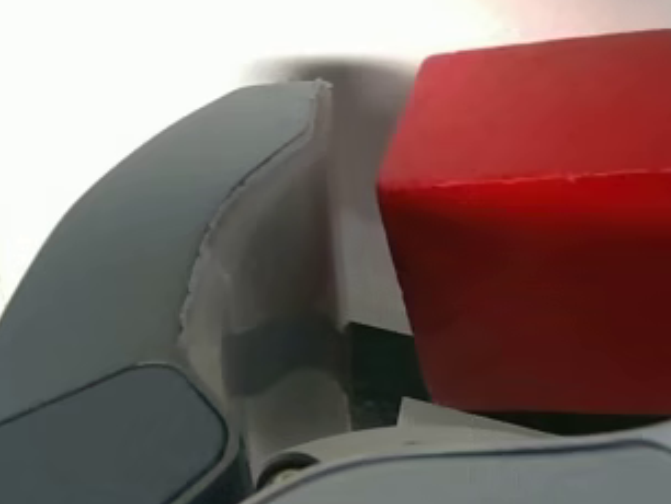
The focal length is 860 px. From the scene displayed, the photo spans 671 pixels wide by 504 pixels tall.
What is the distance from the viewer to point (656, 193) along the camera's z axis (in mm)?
100

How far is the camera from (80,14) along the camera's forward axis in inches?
5.90

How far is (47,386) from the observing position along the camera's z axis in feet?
0.25

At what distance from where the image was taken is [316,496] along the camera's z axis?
62 millimetres

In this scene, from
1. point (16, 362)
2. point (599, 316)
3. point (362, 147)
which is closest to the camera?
point (16, 362)

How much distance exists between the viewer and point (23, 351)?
80 mm

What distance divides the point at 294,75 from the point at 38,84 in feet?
0.17

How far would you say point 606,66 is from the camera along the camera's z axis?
0.392ft

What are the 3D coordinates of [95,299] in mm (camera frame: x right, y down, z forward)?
(-23, 4, 84)

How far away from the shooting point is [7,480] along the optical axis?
0.227 feet

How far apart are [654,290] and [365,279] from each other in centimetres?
7.2

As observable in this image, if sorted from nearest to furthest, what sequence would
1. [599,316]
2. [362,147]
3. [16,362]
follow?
1. [16,362]
2. [599,316]
3. [362,147]

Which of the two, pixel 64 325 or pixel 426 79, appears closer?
pixel 64 325

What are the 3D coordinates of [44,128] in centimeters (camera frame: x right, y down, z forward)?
(-5.8, -2.5, 16.8)

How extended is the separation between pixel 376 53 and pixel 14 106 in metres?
0.07

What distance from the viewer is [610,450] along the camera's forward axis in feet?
0.20

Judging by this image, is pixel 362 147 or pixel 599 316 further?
pixel 362 147

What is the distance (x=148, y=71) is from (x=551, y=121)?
0.255ft

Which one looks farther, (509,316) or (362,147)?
(362,147)

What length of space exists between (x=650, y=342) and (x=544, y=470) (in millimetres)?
59

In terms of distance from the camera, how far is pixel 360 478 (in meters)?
0.06

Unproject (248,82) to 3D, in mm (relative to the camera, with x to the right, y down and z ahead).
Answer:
(-15, -30, 150)

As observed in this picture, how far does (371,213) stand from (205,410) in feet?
0.30
